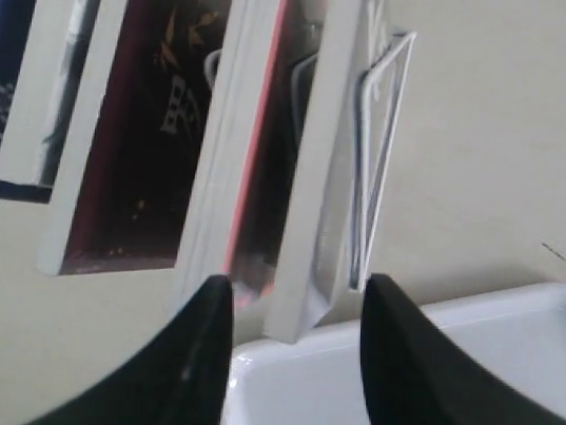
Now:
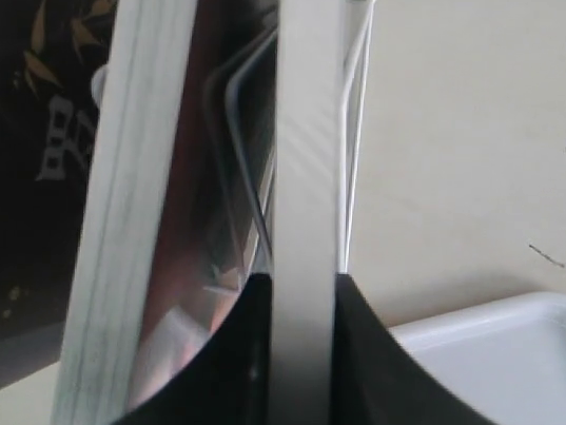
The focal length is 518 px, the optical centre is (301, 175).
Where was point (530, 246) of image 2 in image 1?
[543, 244]
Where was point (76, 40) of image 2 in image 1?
[190, 40]
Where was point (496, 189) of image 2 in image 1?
[513, 192]
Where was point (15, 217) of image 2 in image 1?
[145, 151]
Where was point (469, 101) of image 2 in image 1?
[491, 117]
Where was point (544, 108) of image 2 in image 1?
[556, 124]
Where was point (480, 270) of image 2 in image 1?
[497, 262]
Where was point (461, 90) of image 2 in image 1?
[483, 108]
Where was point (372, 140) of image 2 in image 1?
[406, 148]
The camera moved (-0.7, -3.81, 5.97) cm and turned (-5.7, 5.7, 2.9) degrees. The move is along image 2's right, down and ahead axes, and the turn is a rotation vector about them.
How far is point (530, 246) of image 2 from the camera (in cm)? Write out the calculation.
In image 1: (543, 244)
Lens distortion: small
With the camera's turn undone = (543, 244) rotated by (5.7, -5.7, -2.9) degrees = (483, 180)
Disparity in y = 180 − 246 = -66 px
Pixels from centre = 180 − 175 = 5 px
Depth = (focal length × move down − pixels from centre × move ahead) ÷ disparity = (518 × (-3.81) − 5 × 5.97) ÷ (-66) = (-1973.58 − 29.85) ÷ (-66) = -2003.43 ÷ (-66) = 30.4 cm
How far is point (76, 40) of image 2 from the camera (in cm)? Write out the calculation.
In image 1: (190, 40)
Lens distortion: small
With the camera's turn undone = (190, 40) rotated by (5.7, -5.7, -2.9) degrees = (122, -14)
Disparity in y = -14 − 40 = -54 px
Pixels from centre = -14 − 175 = -189 px
Depth = (focal length × move down − pixels from centre × move ahead) ÷ disparity = (518 × (-3.81) − (-189) × 5.97) ÷ (-54) = (-1973.58 − (-1128.33)) ÷ (-54) = -845.25 ÷ (-54) = 15.7 cm
